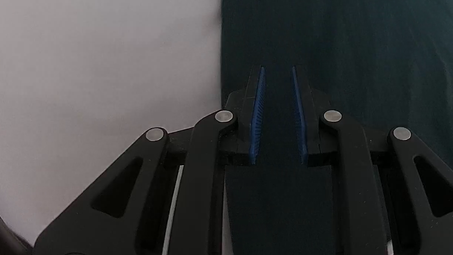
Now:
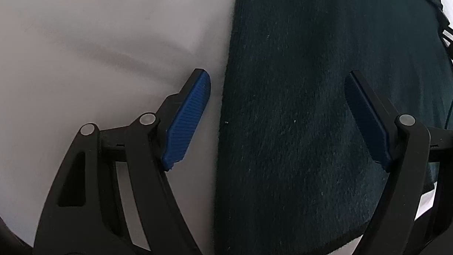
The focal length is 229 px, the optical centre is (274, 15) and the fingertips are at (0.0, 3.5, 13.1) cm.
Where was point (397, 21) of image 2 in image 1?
[410, 10]
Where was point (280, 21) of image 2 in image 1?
[269, 57]
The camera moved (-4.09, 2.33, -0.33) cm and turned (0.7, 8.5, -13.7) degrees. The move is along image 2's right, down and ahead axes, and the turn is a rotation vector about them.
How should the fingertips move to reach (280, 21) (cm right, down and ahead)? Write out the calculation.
Same point in image 1: (269, 57)
Lens distortion: small
With the camera's turn undone = (269, 57) rotated by (-0.7, -8.5, 13.7) degrees = (224, 54)
Parallax in x = 224 - 280 = -56 px
Pixels from centre = 224 - 274 = -50 px
Depth = (focal length · move right - pixels from centre · move ahead) / parallax = (229 · (-4.09) - (-50) · (-0.33)) / (-56) = (-936.61 - 16.5) / (-56) = -953.11 / (-56) = 17.0 cm
Right of the camera = (x - centre x) · depth / focal length = (280 - 274) · 17.0 / 229 = 0.4 cm
Down from the camera = (y - centre y) · depth / focal length = (21 - 15) · 17.0 / 229 = 0.4 cm
Offset = (right, down, depth) - fingertips = (0.4, 0.4, 17.0) - (0.0, 3.5, 13.1) = (0.4, -3.1, 3.9) cm
Would closing now pinch that exact spot? no
